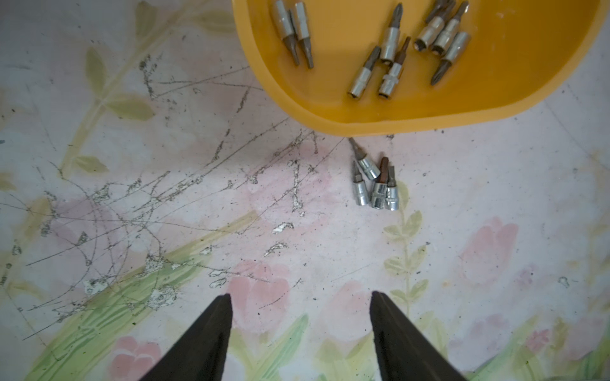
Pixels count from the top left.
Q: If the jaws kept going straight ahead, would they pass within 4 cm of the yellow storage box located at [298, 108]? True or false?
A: false
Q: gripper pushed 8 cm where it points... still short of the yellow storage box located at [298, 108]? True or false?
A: false
